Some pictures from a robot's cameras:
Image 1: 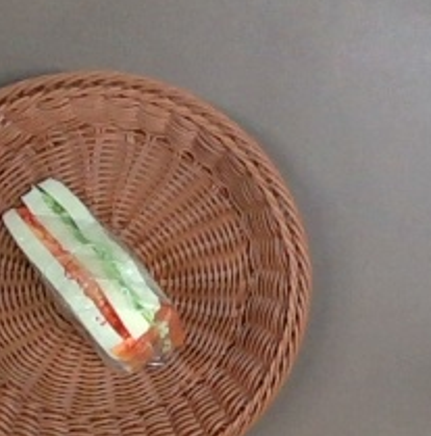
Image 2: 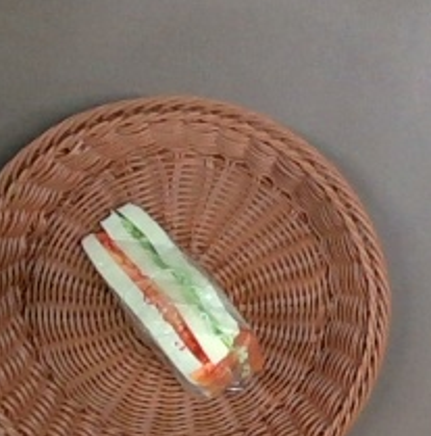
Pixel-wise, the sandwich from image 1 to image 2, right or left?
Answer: right
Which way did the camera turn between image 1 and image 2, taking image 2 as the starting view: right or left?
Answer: right
